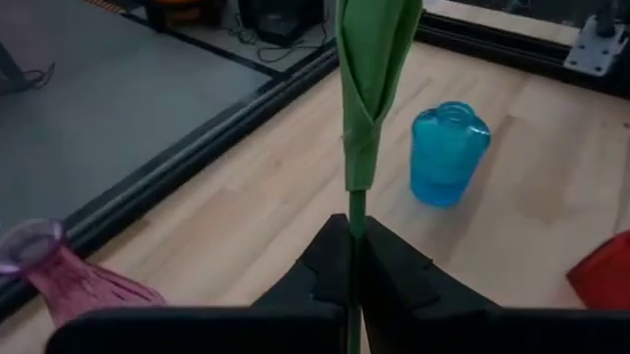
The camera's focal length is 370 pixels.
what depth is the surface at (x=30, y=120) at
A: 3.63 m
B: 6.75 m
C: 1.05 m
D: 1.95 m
D
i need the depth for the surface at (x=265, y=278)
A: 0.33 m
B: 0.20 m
A
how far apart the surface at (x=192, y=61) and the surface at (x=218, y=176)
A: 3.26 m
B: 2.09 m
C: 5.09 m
B
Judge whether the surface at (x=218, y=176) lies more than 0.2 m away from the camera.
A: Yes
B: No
A
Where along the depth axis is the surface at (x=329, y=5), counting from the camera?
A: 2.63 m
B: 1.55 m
A
